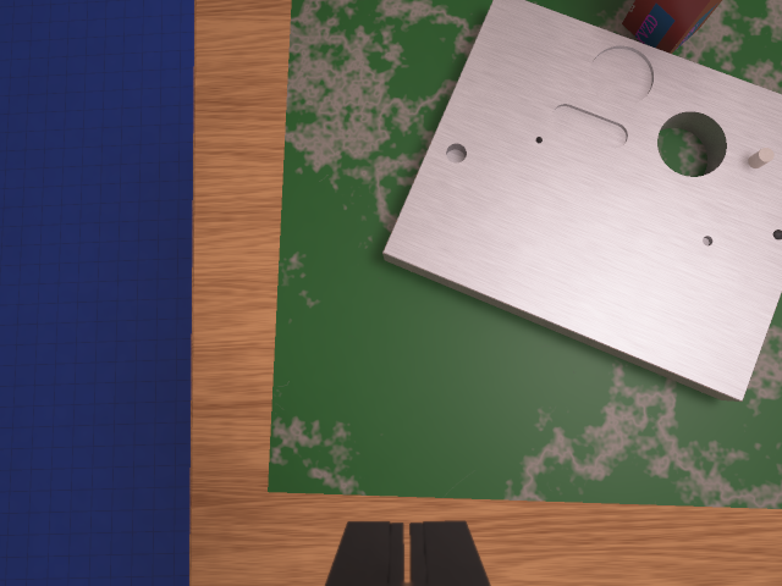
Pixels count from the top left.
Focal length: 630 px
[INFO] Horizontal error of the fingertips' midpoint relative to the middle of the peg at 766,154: 247mm
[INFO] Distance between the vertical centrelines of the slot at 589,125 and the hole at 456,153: 79mm
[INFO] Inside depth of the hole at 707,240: 4mm
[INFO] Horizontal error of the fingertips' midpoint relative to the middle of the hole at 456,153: 162mm
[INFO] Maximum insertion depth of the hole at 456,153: 10mm
